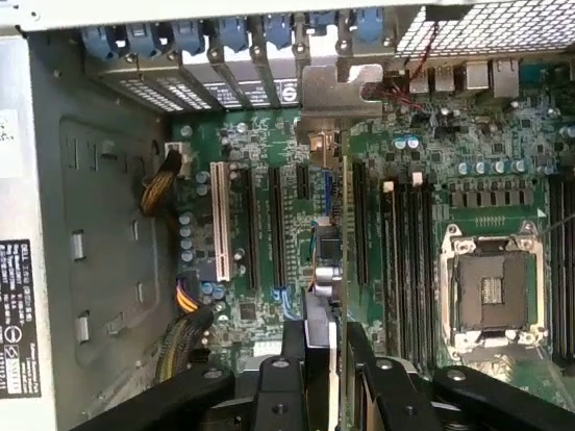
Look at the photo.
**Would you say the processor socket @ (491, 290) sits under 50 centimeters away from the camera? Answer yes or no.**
yes

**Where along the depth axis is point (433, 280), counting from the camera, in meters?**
0.300 meters

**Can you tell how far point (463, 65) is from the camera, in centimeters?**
26.9 centimeters

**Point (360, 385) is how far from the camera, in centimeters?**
10.8 centimeters

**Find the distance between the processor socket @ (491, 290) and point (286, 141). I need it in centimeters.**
18.7 centimeters

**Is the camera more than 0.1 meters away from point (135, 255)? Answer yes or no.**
yes

